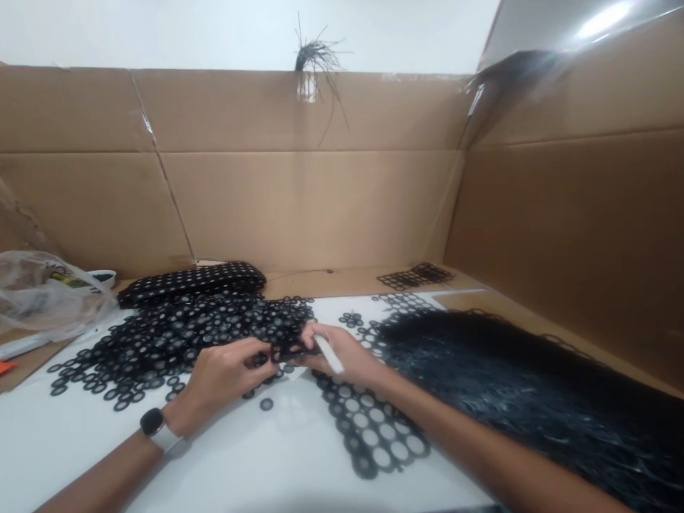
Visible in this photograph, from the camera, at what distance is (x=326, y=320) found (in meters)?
0.513

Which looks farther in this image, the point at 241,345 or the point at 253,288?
the point at 253,288

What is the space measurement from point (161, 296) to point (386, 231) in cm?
66.3

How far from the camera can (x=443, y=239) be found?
32.56 inches

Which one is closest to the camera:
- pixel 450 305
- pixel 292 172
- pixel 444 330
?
pixel 444 330

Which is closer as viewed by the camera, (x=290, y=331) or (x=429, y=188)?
(x=290, y=331)

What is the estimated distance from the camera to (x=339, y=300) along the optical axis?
23.66 inches

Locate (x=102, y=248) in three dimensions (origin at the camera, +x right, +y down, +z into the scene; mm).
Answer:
(-668, -30, 512)

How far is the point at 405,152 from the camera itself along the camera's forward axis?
2.018ft

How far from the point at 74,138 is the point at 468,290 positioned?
1055 millimetres

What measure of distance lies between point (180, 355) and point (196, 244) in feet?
1.301

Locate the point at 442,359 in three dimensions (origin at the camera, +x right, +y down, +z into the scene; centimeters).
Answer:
(16.0, 22.9, 42.0)

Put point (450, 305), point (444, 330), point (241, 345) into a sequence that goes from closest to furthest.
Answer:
point (241, 345)
point (444, 330)
point (450, 305)

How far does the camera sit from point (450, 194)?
0.716m

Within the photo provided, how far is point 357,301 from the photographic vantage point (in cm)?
60.2

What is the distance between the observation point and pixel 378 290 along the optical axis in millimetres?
668

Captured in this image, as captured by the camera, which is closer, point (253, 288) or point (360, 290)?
point (253, 288)

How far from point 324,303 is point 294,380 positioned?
24.7 centimetres

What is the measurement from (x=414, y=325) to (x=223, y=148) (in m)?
0.674

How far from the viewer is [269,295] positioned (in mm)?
587

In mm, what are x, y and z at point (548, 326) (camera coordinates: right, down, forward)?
(441, 204, 603)

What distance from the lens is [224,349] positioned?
0.284 m

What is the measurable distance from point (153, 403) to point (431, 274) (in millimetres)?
772
